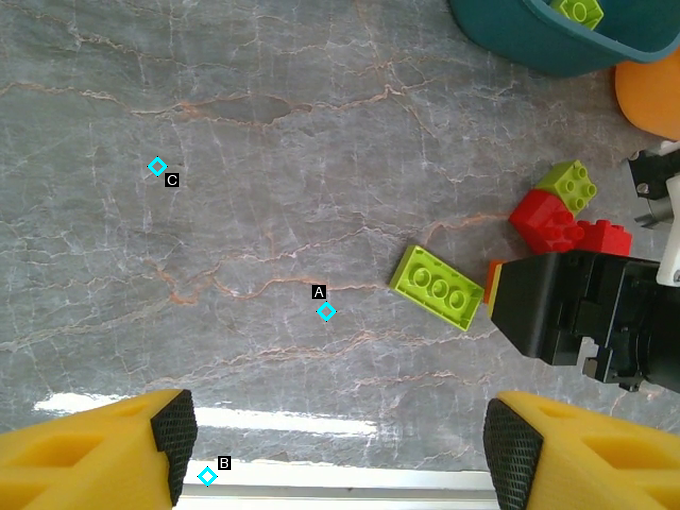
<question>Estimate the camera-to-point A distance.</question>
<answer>approx. 26 cm</answer>
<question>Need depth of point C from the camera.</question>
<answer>approx. 22 cm</answer>
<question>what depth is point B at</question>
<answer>approx. 23 cm</answer>
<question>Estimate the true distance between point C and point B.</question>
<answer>approx. 17 cm</answer>
